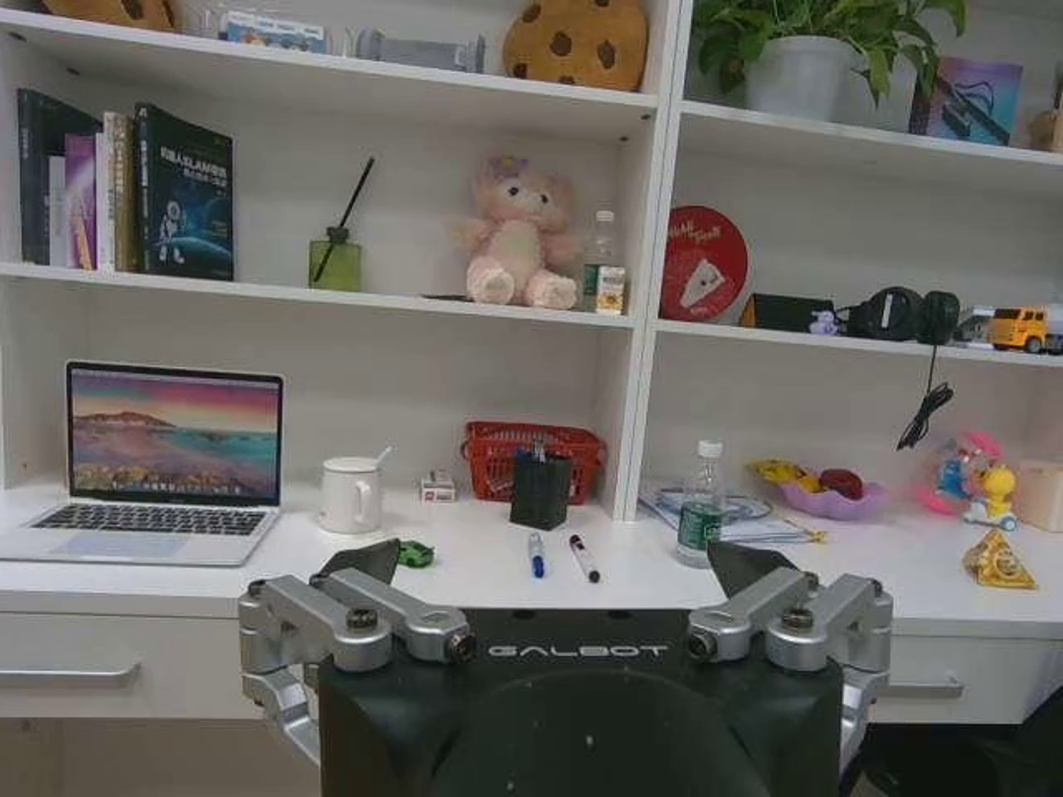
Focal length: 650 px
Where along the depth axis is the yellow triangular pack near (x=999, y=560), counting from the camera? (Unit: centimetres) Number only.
93.8
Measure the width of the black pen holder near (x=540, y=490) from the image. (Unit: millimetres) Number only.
90
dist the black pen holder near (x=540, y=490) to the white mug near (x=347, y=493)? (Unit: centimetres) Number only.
28.4
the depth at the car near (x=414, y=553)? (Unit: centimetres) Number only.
80.6
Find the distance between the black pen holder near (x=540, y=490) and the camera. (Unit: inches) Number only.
38.8
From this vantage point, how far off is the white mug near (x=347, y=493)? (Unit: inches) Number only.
35.0
